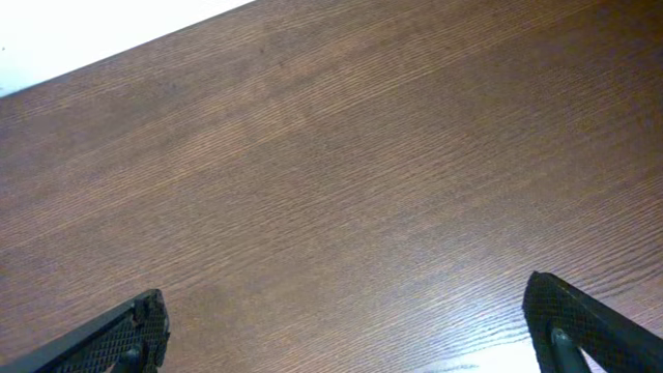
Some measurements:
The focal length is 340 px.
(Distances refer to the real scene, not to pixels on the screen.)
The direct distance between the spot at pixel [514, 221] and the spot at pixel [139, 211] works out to 0.363m.
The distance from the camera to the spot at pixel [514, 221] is 0.326m.
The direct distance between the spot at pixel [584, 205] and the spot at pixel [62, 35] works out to 0.517m.
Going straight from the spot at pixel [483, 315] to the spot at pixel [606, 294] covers 0.122m.
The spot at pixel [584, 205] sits 0.330m from the camera.
